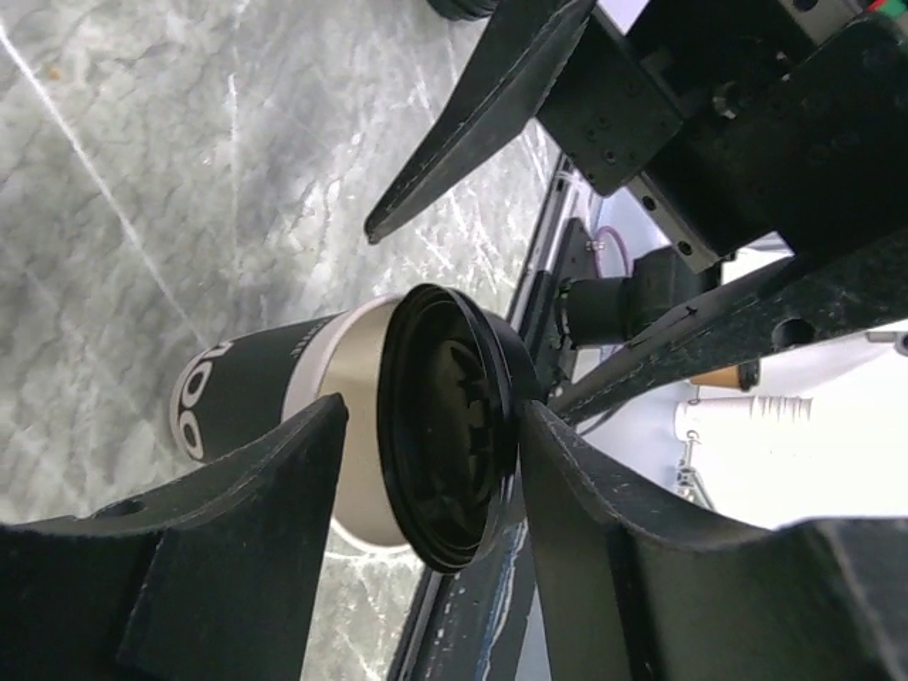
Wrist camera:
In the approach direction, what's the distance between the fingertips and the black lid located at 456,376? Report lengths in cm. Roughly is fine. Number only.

1

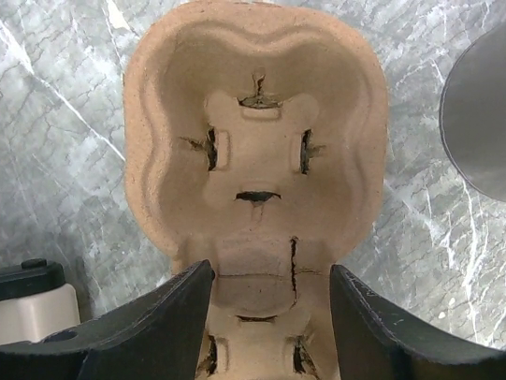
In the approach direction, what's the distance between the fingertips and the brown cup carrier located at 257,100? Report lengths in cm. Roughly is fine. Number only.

8

